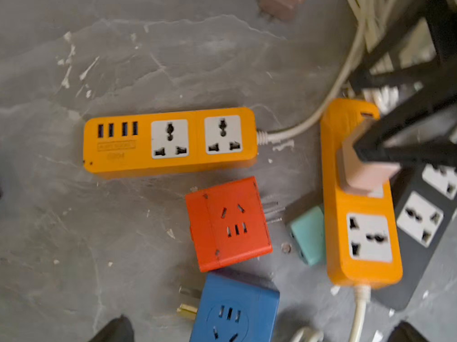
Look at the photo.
From the camera's view, does the blue cube adapter sit left or right of the gripper?
Answer:
left
Hey, is the orange power strip more than 6cm away from the gripper's fingertips if you measure in a straight line?
Answer:
yes
Would the fingertips stop short of being level with the blue cube adapter if the gripper moved 16cm the way it points?
Answer:
no
which way does the orange power strip move in the image to get to the blue cube adapter, up or down?
Answer:
down
